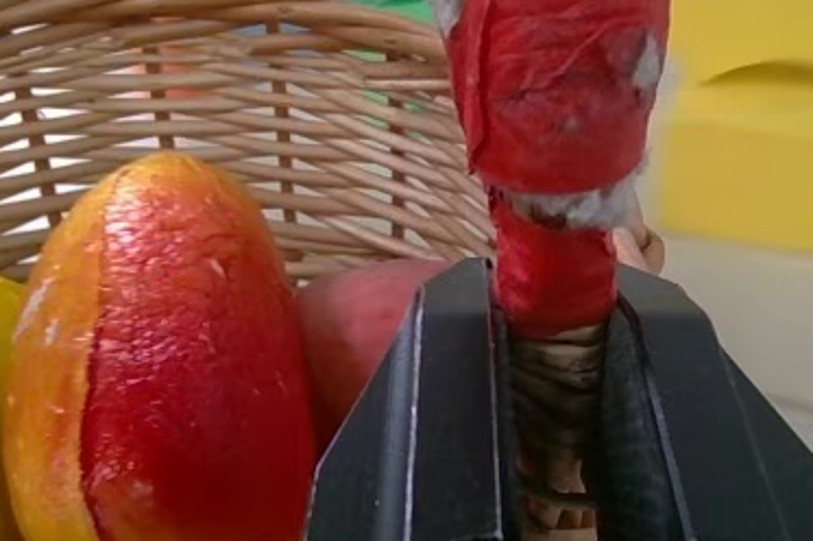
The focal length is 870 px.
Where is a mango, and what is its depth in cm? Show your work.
Position in the image: (155, 424)
Edges: (9, 392), (308, 392)
Size in pixels = 308 - 9 = 299 px
Real size ≈ 4.9 cm
Distance from the camera = focal length · real size / size in pixels = 870 · 4.9 / 299 = 14.3 cm
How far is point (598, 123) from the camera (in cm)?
6.6
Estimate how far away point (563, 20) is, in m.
0.06
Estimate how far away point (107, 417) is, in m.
0.13
